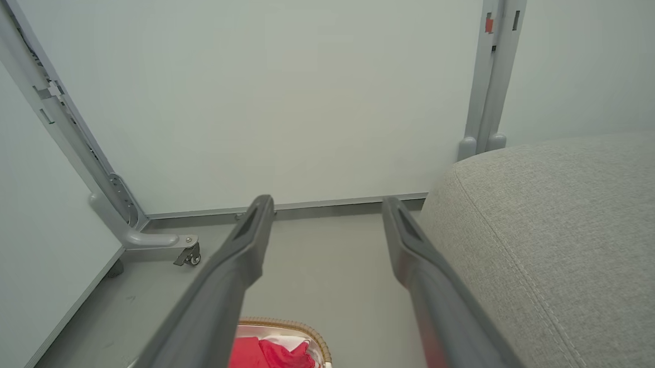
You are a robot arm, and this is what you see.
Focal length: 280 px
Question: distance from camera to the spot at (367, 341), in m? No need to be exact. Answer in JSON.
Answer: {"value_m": 0.53}

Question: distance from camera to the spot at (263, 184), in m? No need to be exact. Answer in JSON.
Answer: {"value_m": 0.77}

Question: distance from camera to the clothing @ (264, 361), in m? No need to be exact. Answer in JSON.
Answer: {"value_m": 0.38}

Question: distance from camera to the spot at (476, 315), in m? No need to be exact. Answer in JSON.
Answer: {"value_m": 0.06}

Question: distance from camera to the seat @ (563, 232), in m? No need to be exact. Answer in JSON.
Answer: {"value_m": 0.26}

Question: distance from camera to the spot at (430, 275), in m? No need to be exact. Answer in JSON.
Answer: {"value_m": 0.07}

